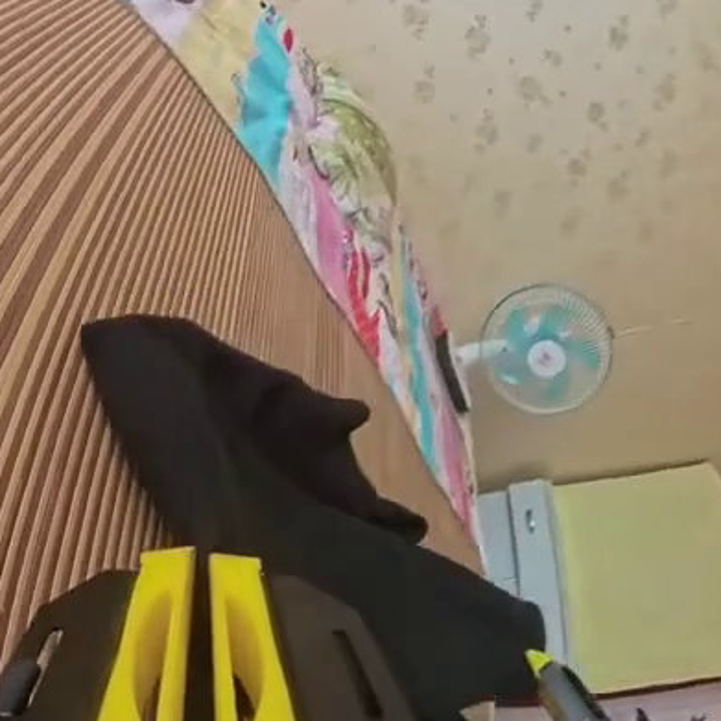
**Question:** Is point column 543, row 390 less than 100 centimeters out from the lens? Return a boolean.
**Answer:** False

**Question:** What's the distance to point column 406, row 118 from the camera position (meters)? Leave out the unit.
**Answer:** 1.456

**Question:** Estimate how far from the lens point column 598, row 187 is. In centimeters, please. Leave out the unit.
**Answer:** 161.1

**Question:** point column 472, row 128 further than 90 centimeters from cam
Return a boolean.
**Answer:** True

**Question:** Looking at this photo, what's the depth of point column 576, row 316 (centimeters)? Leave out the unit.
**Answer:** 157.2

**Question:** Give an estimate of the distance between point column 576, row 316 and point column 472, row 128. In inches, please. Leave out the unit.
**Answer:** 23.4

